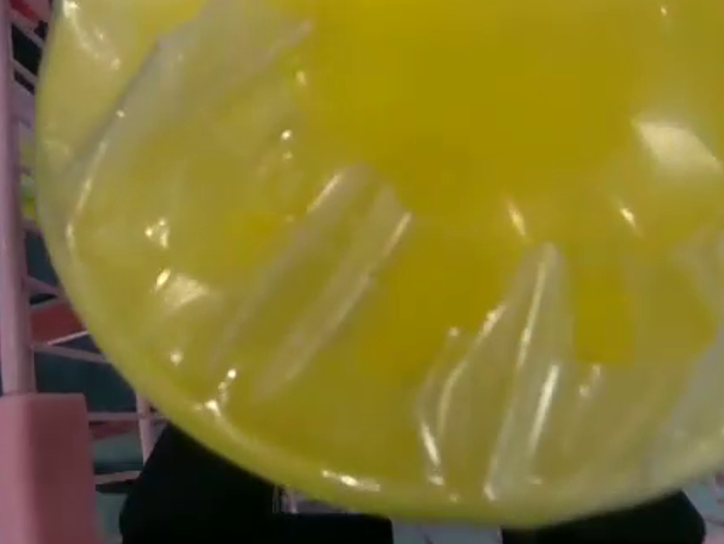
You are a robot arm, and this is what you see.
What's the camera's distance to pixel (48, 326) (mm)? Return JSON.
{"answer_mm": 413}
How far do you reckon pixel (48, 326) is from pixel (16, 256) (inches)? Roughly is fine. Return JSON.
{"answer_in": 11}
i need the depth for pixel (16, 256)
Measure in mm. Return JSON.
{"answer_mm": 163}
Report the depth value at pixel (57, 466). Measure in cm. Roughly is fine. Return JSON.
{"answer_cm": 15}
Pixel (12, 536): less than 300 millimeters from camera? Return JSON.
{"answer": true}
